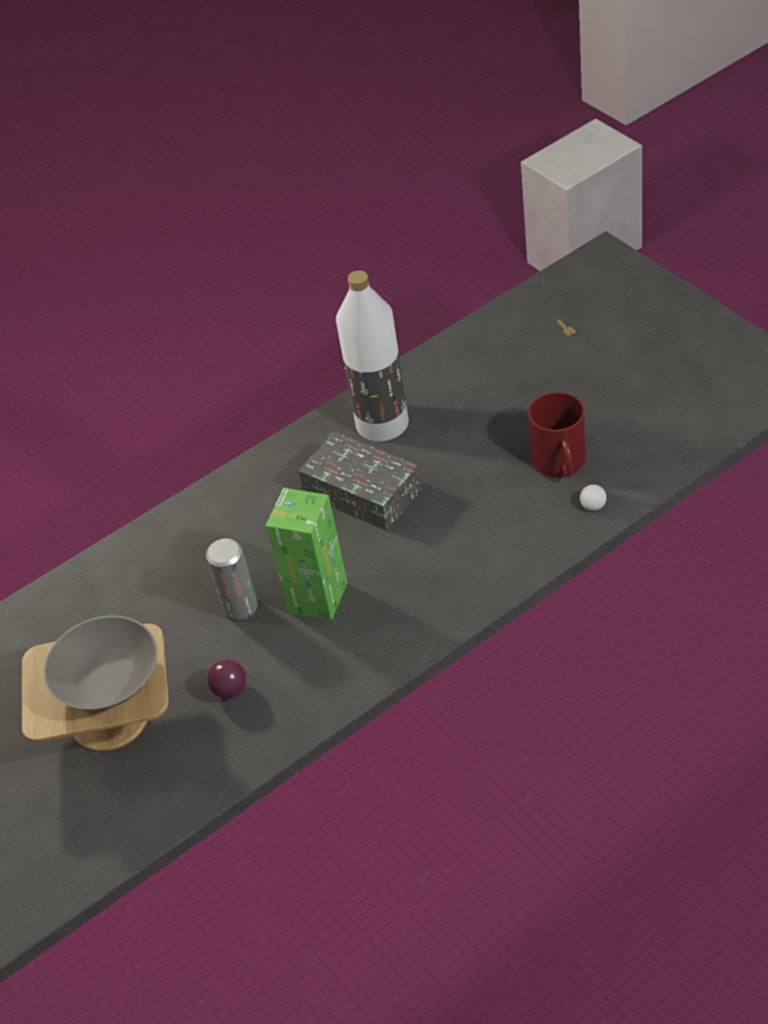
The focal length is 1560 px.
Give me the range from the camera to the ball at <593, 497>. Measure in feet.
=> 7.8 feet.
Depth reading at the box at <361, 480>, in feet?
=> 8.0 feet.
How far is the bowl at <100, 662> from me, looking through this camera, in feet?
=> 7.2 feet.
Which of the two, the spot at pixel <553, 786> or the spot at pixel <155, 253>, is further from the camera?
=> The spot at pixel <155, 253>.
